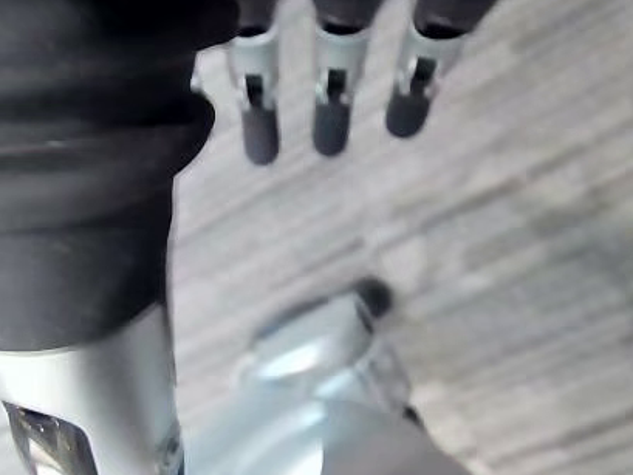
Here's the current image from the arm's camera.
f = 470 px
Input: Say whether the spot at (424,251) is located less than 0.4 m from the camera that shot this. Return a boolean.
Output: False
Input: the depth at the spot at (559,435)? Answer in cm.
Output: ~54.7 cm
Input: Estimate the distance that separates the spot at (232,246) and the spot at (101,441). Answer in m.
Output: ~0.553 m
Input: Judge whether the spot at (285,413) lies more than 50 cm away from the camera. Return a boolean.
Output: False
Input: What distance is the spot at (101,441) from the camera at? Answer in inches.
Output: ~3.1 in
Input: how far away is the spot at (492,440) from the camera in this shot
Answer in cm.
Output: ~56.2 cm
